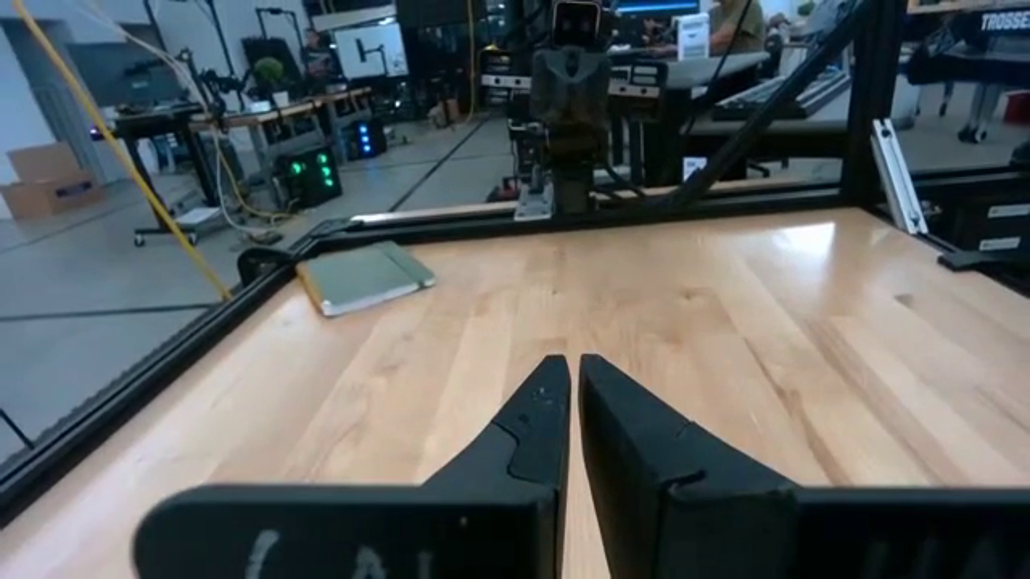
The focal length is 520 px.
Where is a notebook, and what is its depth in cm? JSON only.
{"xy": [356, 279], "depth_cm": 61.4}
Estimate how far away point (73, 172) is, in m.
4.917
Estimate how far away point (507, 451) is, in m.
0.066
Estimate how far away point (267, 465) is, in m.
0.346
